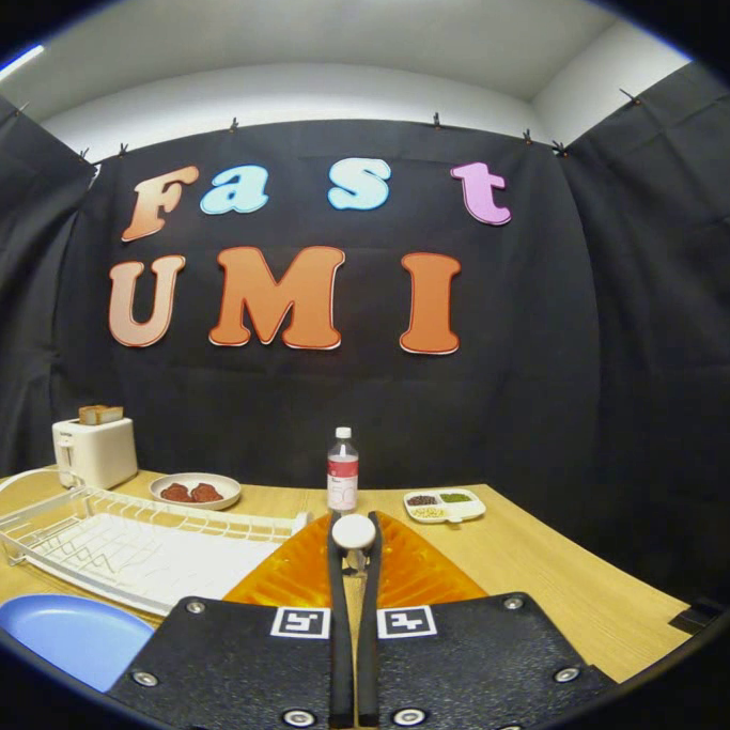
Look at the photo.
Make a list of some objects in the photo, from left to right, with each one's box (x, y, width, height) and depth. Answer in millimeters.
- white toaster: [52, 418, 87, 70]; 577 mm
- black curtain: [55, 121, 544, 393]; 840 mm
- orange letter: [109, 255, 77, 92]; 898 mm
- orange letter: [122, 166, 77, 77]; 915 mm
- blue letter: [200, 165, 68, 50]; 908 mm
- orange letter: [209, 246, 136, 104]; 877 mm
- plastic bottle: [327, 426, 32, 89]; 616 mm
- blue letter: [328, 158, 63, 51]; 900 mm
- orange letter: [400, 252, 61, 103]; 864 mm
- white divided tray: [404, 488, 82, 36]; 573 mm
- pink letter: [451, 162, 60, 64]; 892 mm

